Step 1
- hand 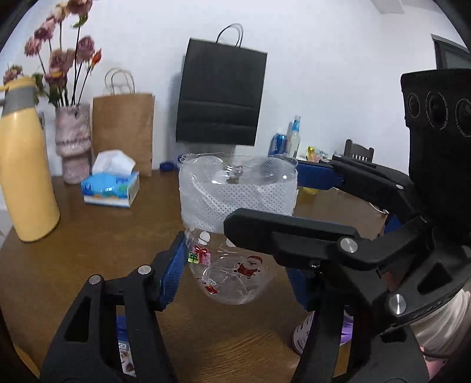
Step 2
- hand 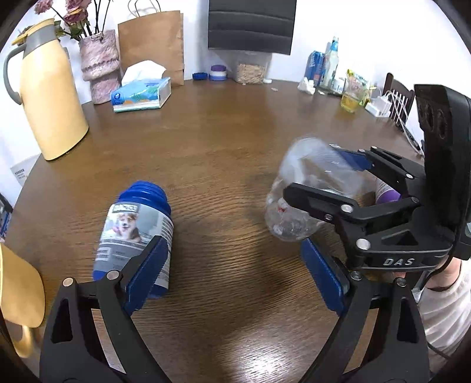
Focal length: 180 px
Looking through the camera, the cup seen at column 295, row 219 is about 14 cm away.
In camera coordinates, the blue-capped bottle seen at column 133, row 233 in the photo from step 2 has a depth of 11 cm.
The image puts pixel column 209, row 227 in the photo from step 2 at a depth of 19 cm.
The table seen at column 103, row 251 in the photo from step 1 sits 24 cm from the camera.
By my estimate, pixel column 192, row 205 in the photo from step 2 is 20 cm from the camera.
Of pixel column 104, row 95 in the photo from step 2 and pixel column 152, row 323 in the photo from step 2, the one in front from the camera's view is pixel column 152, row 323 in the photo from step 2.
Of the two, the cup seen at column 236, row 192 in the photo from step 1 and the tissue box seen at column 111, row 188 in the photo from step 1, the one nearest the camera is the cup.
